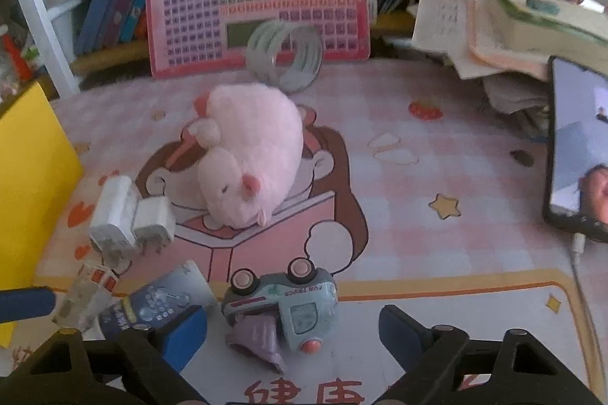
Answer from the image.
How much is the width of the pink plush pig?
69 mm
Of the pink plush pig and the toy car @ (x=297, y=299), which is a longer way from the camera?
the pink plush pig
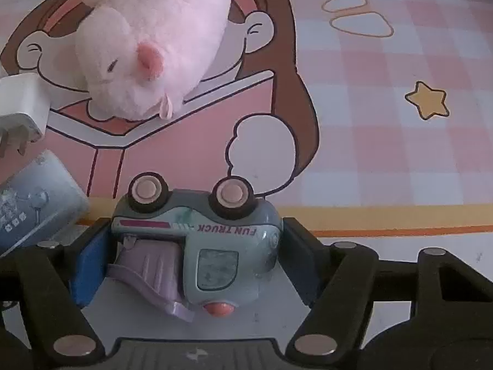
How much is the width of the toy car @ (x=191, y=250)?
48 mm
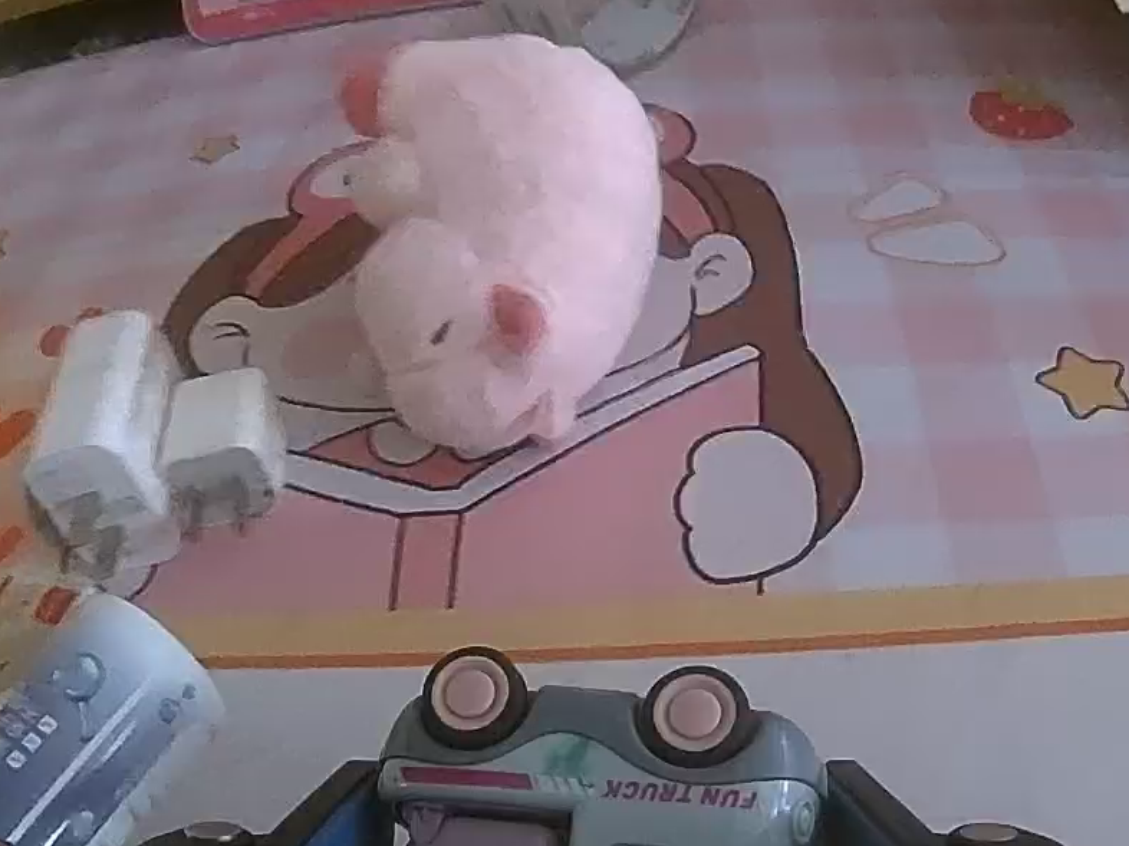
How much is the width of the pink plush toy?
68 mm
